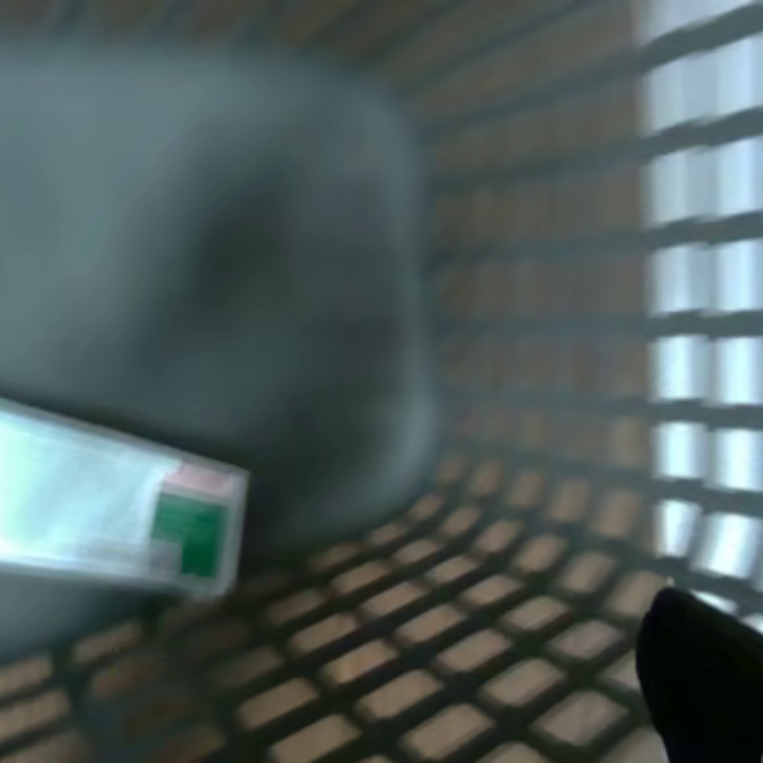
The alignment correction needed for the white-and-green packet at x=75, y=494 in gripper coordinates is 3.4 in to the left and 3.2 in down.
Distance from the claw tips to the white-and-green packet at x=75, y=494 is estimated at 7.3 in.
